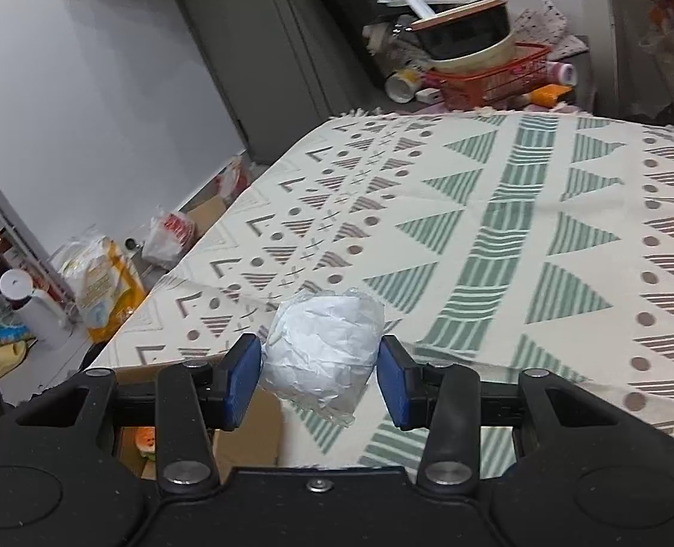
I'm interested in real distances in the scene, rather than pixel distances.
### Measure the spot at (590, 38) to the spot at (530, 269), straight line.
0.410 meters

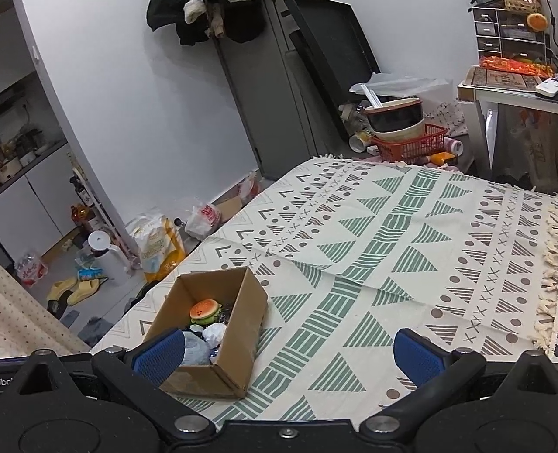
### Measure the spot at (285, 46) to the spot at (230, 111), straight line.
0.582 meters

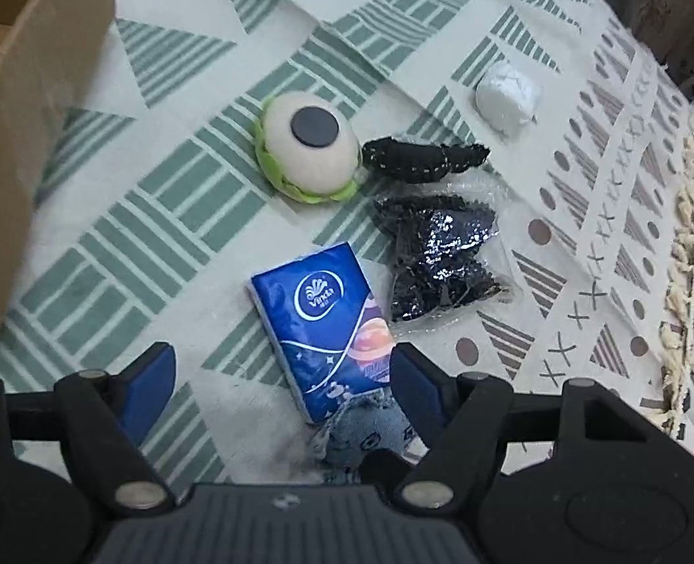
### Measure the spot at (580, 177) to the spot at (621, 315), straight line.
0.111 meters

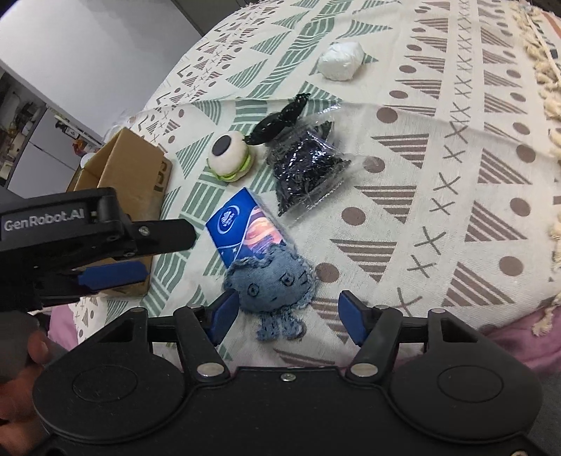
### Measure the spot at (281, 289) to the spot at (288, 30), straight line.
0.416 meters

